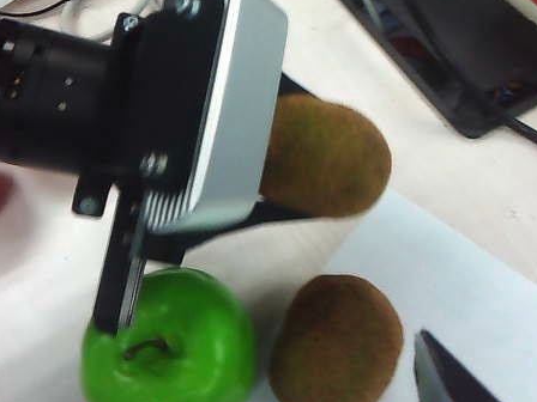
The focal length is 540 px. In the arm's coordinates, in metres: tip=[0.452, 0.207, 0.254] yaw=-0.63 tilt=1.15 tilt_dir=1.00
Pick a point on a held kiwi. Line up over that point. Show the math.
Held kiwi: at (324, 156)
Spot straight below the gripper: below the image
Gap right in the image ≈ 0.024 m
Gap up in the image ≈ 0.091 m
Image right, in the arm's axes = (cos(yaw), sin(yaw)) = (cos(-0.63), sin(-0.63)) = (0.808, -0.589)
Image up, in the arm's axes = (-sin(yaw), cos(yaw)) = (0.589, 0.808)
Move = gap right × image right + gap up × image up = 0.024 × (0.808, -0.589) + 0.091 × (0.589, 0.808) = (0.073, 0.059) m
Goal = tip + move = (0.452, 0.207) + (0.073, 0.059) = (0.525, 0.266) m
Length of the move = √(0.073² + 0.059²) = 0.094 m
Lined up already (within 0.02 m)? 0.094 ≥ 0.02, so no
